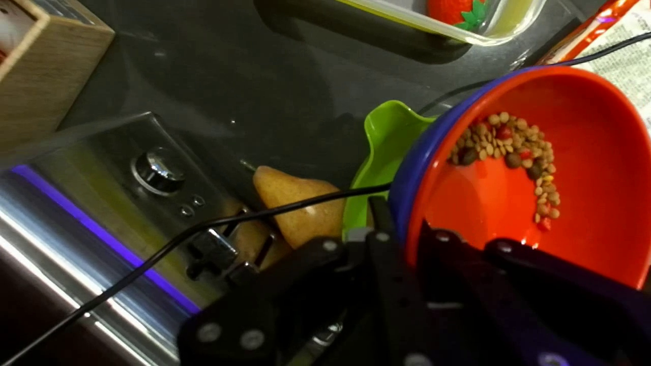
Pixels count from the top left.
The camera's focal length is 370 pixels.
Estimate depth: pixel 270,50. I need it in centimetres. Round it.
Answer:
Roughly 35 centimetres from the viewpoint.
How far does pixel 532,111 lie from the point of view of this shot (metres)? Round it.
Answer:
0.19 metres from the camera.
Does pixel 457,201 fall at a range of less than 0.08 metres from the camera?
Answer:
No
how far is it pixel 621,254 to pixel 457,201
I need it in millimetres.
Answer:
Around 82 millimetres, point to point.
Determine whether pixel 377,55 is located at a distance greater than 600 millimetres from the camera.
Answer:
No
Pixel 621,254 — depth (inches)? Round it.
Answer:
Maybe 7 inches.
